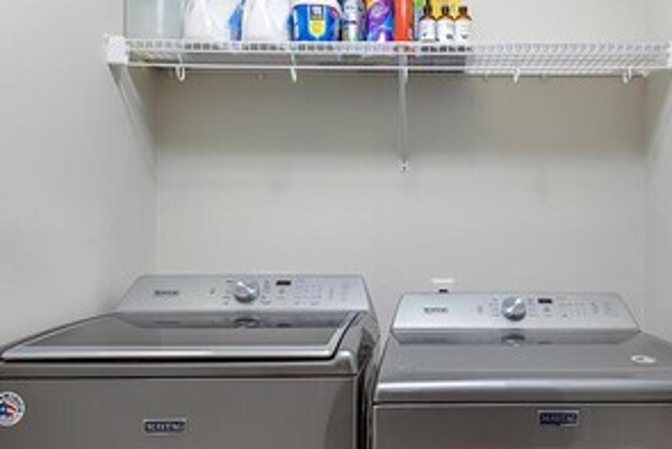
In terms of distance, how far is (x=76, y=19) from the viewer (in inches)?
71.9

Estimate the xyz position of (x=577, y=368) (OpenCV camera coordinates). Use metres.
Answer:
(0.50, 0.29, 1.34)

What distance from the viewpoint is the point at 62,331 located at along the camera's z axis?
5.32 feet

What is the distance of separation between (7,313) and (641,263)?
5.88 ft

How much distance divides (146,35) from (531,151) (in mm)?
1220

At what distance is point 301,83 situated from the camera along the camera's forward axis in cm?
230

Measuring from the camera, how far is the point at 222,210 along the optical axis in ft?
7.58

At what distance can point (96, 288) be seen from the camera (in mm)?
1926

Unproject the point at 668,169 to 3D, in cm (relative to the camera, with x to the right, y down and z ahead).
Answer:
(99, -16, 194)

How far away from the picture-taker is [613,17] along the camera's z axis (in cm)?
220

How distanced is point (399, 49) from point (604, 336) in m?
0.97

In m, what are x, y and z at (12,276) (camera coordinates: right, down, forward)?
(-0.67, 0.11, 1.55)

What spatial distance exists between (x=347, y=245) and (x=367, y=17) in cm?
70

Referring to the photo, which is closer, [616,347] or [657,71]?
[616,347]

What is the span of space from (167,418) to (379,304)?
3.28 ft

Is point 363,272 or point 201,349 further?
point 363,272

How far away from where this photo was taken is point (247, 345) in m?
1.42

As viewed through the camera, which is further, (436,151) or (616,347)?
(436,151)

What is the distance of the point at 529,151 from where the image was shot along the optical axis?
221cm

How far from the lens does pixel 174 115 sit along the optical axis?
2.35 metres

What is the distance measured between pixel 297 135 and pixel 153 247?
0.58m
